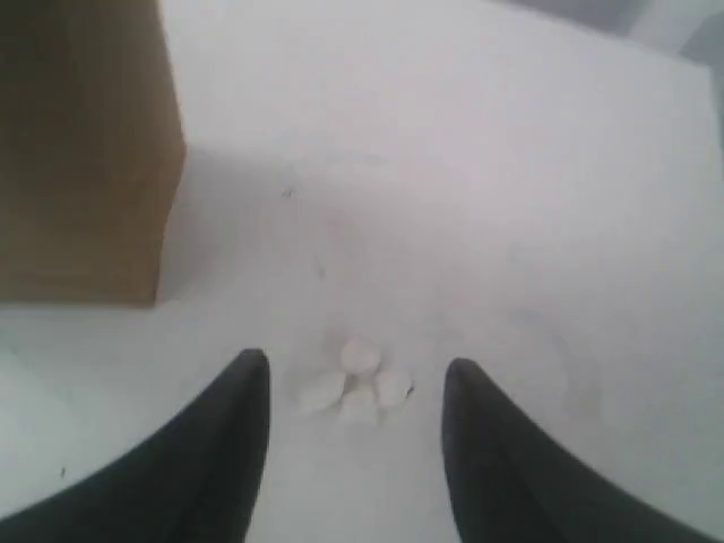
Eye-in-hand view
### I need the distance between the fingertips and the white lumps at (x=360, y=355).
10.0 inches

